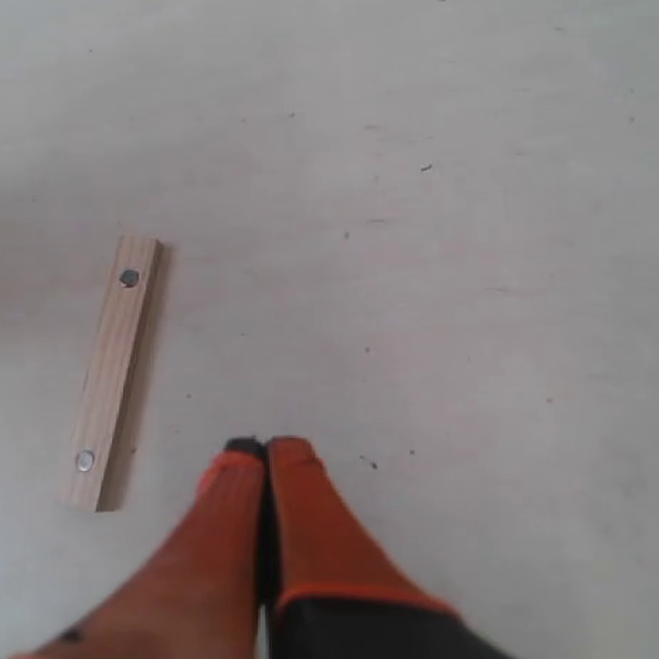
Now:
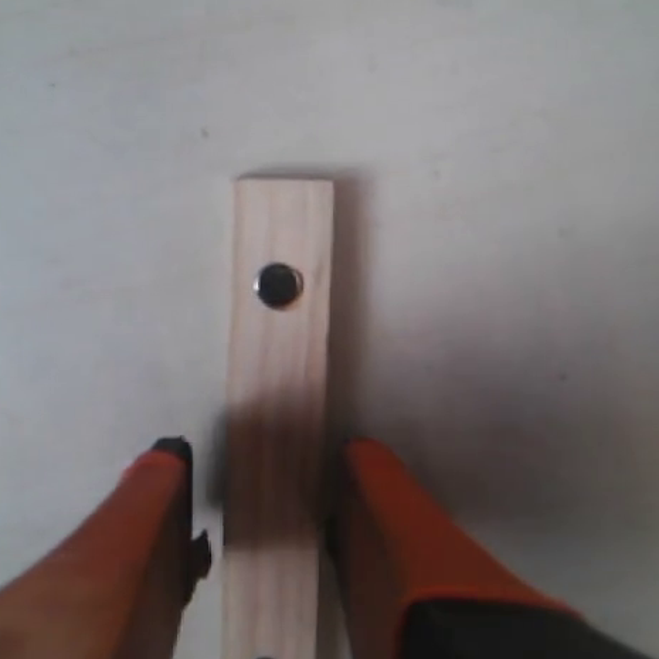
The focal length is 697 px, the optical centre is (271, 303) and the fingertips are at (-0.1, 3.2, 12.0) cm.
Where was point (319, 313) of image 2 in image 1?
[140, 295]
